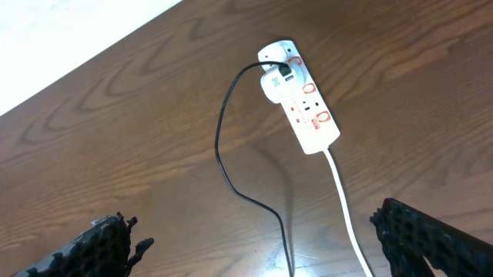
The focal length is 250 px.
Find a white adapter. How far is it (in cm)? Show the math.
Pixel: (290, 88)
Endpoints: (267, 45), (322, 150)
Apparent size = √((322 − 267)² + (150 − 45)²) = 119 px
Physical size ≈ 20.8 cm
Depth = focal length × physical size ÷ apparent size = 250 × 20.8 ÷ 119 = 43.7 cm
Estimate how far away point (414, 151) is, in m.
0.388
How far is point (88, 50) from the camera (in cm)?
57.8
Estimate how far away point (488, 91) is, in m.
0.369
